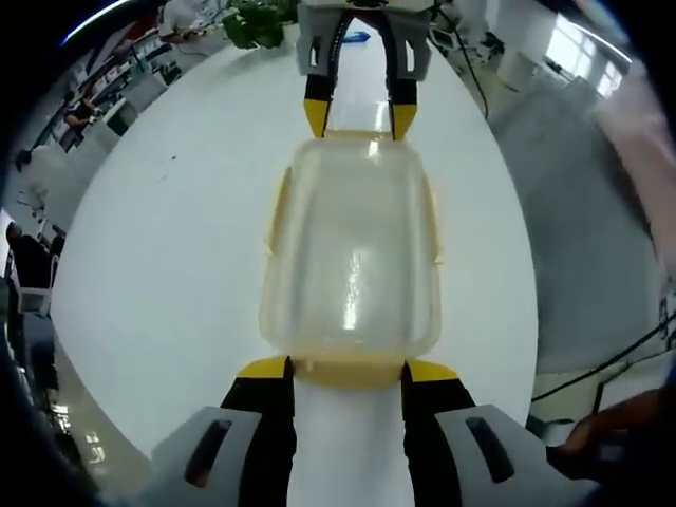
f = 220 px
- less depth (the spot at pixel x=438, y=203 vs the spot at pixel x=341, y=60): spot at pixel x=438, y=203
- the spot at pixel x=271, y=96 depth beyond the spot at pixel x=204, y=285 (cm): 15.0
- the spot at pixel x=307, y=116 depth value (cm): 16.4
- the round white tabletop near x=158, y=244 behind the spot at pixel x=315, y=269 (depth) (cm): 4.0
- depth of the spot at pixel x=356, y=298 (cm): 18.1
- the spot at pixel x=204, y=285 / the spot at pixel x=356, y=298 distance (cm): 16.5
